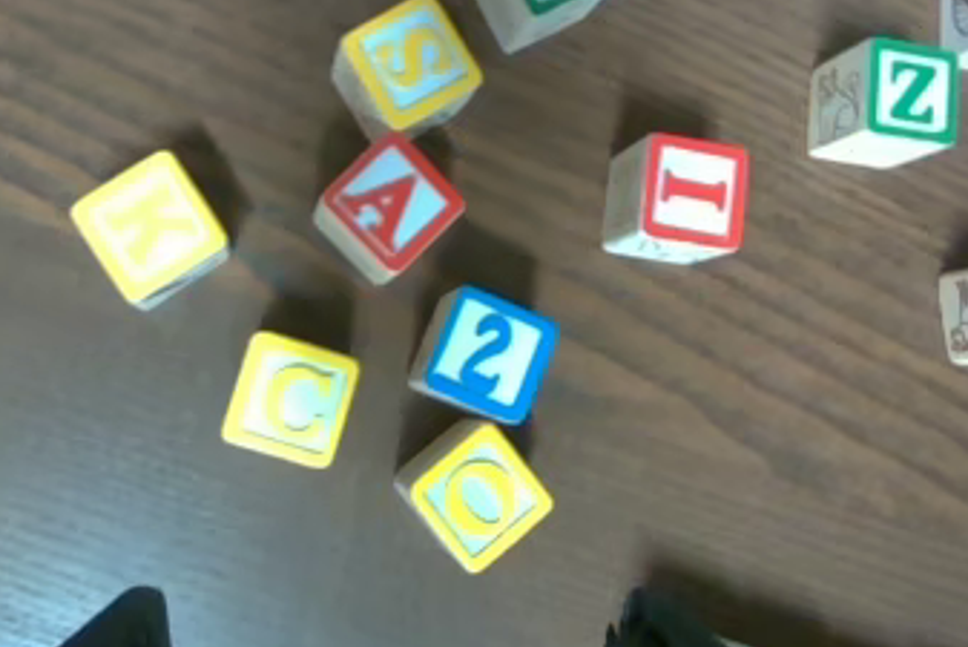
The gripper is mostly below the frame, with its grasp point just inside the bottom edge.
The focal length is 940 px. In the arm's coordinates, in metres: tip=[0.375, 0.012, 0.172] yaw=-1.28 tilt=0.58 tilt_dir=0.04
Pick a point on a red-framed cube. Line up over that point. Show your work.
Red-framed cube: pixel (392, 205)
Spot straight below the gripper: (278, 490)
Offset right in the image ≈ 0.027 m
Offset up in the image ≈ 0.079 m
Image right, in the arm's axes = (cos(yaw), sin(yaw)) = (cos(-1.28), sin(-1.28)) = (0.287, -0.958)
Image up, in the arm's axes = (-sin(yaw), cos(yaw)) = (0.958, 0.287)
Move = offset right * image right + offset up * image up = 0.027 * (0.287, -0.958) + 0.079 * (0.958, 0.287) = (0.083, -0.003) m
New position = tip + move = (0.375, 0.012) + (0.083, -0.003) = (0.458, 0.009) m
Distance to move = sqrt(0.083^2 + (-0.003)^2) = 0.083 m
Lined up before the move (within 0.02 m)? 0.083 >= 0.02, so no
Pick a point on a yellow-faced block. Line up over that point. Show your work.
Yellow-faced block: pixel (297, 383)
Spot straight below the gripper: (278, 490)
Offset right in the image ≈ 0.002 m
Offset up in the image ≈ 0.031 m
Image right, in the arm's axes = (cos(yaw), sin(yaw)) = (cos(-1.28), sin(-1.28)) = (0.287, -0.958)
Image up, in the arm's axes = (-sin(yaw), cos(yaw)) = (0.958, 0.287)
Move = offset right * image right + offset up * image up = 0.002 * (0.287, -0.958) + 0.031 * (0.958, 0.287) = (0.030, 0.007) m
New position = tip + move = (0.375, 0.012) + (0.030, 0.007) = (0.405, 0.019) m
Distance to move = sqrt(0.030^2 + 0.007^2) = 0.031 m
Lined up before the move (within 0.02 m)? 0.031 >= 0.02, so no
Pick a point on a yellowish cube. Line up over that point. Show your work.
Yellowish cube: pixel (142, 219)
Spot straight below the gripper: (278, 490)
Offset right in the image ≈ -0.039 m
Offset up in the image ≈ 0.072 m
Image right, in the arm's axes = (cos(yaw), sin(yaw)) = (cos(-1.28), sin(-1.28)) = (0.287, -0.958)
Image up, in the arm's axes = (-sin(yaw), cos(yaw)) = (0.958, 0.287)
Move = offset right * image right + offset up * image up = -0.039 * (0.287, -0.958) + 0.072 * (0.958, 0.287) = (0.058, 0.058) m
New position = tip + move = (0.375, 0.012) + (0.058, 0.058) = (0.433, 0.070) m
Distance to move = sqrt(0.058^2 + 0.058^2) = 0.082 m
Lined up before the move (within 0.02 m)? 0.082 >= 0.02, so no
